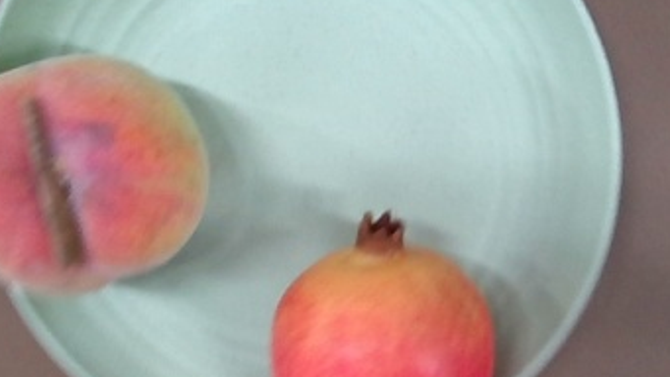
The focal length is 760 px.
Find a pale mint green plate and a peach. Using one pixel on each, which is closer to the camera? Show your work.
Pale mint green plate: pixel (342, 12), depth ≈ 27.6 cm
Peach: pixel (71, 173), depth ≈ 22.1 cm
Comparison: 22.1 < 27.6
Closer: peach
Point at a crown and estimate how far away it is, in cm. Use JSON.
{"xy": [380, 236], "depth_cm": 26.0}
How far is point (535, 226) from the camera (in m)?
0.290
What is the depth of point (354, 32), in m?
0.278
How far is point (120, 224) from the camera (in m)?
0.229
